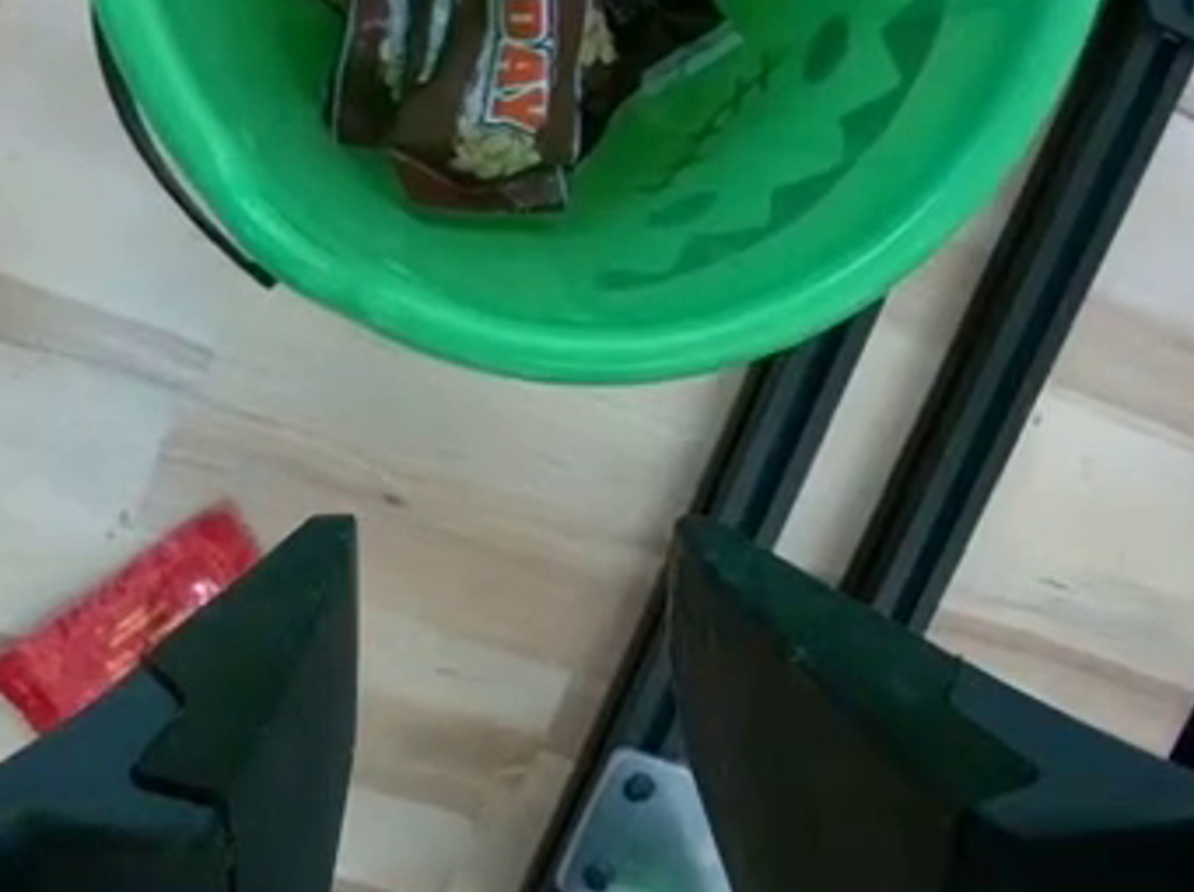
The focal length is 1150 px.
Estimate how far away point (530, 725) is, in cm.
34.8
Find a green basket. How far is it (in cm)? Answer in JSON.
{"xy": [782, 180], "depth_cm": 23.0}
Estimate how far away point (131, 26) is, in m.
0.175
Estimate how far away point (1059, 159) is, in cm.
31.7
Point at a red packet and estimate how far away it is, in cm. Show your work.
Pixel: (61, 669)
Endpoints: (10, 702), (250, 532)
Apparent span = sqrt((250 - 10)**2 + (702 - 532)**2) = 294 px
Real span ~ 8.5 cm
Distance from the camera = focal length * real span / apparent span = 1150 * 8.5 / 294 = 33.2 cm
